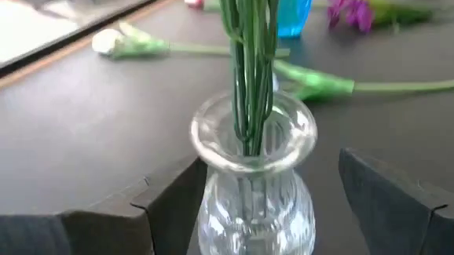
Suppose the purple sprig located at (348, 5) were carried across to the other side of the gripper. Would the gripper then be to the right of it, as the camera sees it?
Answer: yes
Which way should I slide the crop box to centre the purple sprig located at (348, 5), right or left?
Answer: right
